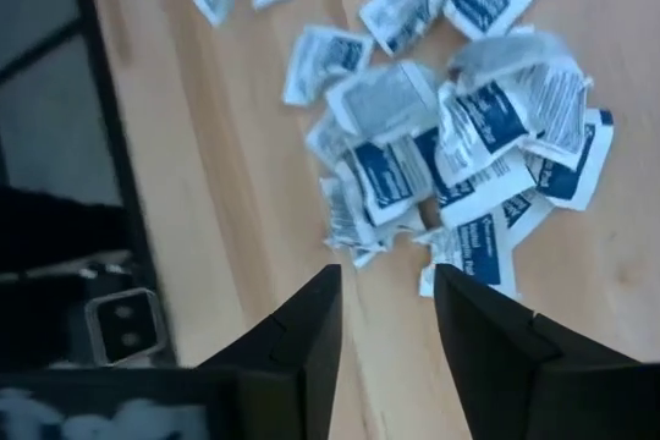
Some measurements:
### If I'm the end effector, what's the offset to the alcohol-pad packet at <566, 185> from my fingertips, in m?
Should be 0.085 m right, 0.006 m up and 0.082 m forward.

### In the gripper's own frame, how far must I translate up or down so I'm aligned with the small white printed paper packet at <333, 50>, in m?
The up/down move of the end effector in its own frame that lines it up with the small white printed paper packet at <333, 50> is 0.066 m up.

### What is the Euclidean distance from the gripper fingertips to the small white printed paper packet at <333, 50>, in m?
Looks like 0.165 m.

